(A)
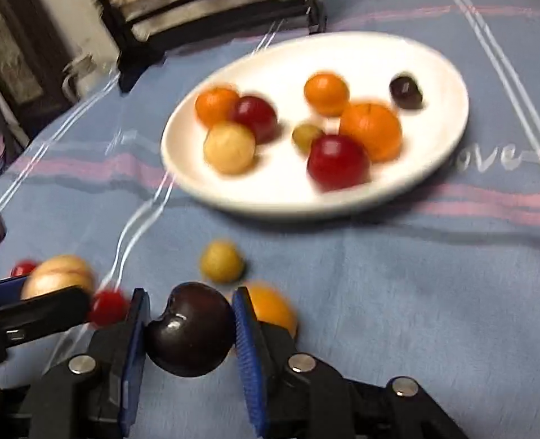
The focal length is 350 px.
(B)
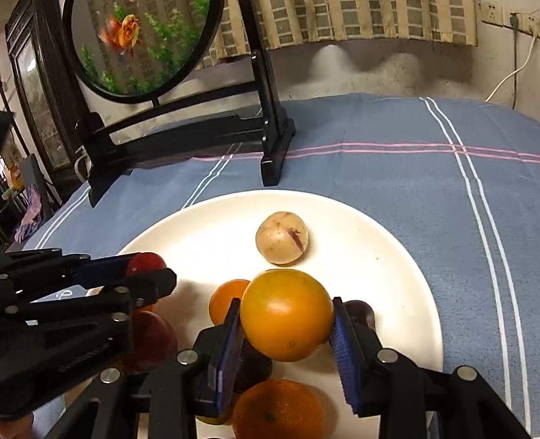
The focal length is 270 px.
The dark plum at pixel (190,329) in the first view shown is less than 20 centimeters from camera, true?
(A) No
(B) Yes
(B) Yes

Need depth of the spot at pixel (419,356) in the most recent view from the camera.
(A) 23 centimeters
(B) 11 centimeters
(B) 11 centimeters

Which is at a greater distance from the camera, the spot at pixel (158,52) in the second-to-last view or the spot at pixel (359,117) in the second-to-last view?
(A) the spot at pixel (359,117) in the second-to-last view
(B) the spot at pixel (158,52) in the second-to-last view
(B) the spot at pixel (158,52) in the second-to-last view

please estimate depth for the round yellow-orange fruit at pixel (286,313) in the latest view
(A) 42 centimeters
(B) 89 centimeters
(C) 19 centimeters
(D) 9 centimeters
(D) 9 centimeters

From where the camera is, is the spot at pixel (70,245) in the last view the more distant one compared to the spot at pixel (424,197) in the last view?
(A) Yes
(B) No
(A) Yes

